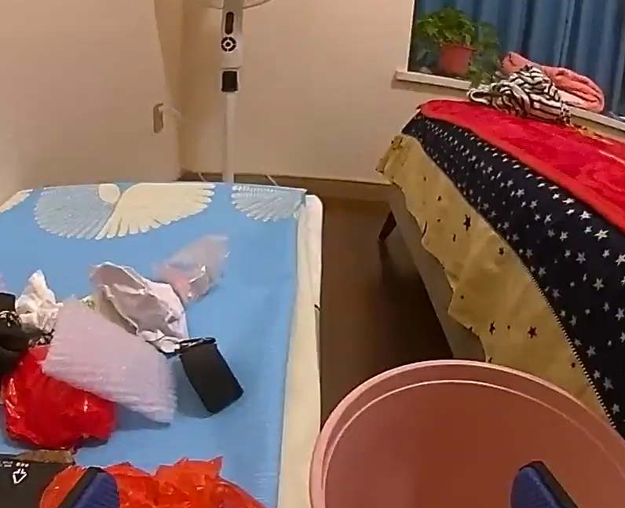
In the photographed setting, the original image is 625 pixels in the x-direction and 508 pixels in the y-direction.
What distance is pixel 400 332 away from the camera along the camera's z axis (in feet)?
3.48

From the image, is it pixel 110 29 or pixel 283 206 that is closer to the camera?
pixel 283 206

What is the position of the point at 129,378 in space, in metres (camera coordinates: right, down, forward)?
(-0.109, 0.071, 0.264)

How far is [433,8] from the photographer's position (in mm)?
2035

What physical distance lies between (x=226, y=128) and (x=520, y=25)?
159.1 cm

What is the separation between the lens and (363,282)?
1.26m

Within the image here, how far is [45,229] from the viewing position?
0.55m

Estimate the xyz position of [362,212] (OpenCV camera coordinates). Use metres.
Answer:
(0.173, -0.147, 1.684)

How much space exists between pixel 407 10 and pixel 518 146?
1.13 m

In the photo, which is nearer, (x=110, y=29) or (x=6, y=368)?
(x=6, y=368)

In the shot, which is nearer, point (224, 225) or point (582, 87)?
point (224, 225)

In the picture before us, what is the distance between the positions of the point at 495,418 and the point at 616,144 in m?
0.89

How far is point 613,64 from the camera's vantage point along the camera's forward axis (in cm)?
205.7

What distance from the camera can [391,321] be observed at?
110.3 centimetres

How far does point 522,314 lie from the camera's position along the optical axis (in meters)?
0.48

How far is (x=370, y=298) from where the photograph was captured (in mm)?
1189

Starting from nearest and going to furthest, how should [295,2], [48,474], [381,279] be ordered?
[48,474], [381,279], [295,2]

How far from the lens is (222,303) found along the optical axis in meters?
0.41

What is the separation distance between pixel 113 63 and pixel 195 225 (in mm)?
704

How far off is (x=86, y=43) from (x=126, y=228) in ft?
1.83

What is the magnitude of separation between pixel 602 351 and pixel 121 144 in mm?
1126

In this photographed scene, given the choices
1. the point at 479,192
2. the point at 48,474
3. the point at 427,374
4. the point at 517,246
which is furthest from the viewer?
the point at 479,192

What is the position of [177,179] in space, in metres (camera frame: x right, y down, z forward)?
(-0.477, -0.278, 1.679)
